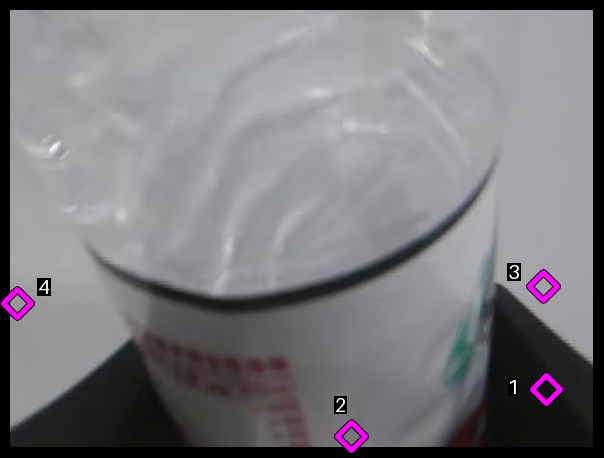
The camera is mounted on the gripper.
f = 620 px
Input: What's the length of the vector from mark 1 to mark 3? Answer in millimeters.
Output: Estimated: 270 millimetres.
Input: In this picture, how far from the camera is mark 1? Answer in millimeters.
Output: Its depth is about 81 millimetres.
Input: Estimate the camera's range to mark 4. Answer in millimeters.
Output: 227 millimetres or so.
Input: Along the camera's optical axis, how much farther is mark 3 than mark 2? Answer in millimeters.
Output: Around 256 millimetres deeper.
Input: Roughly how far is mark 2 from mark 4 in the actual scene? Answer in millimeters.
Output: I'd say 183 millimetres.
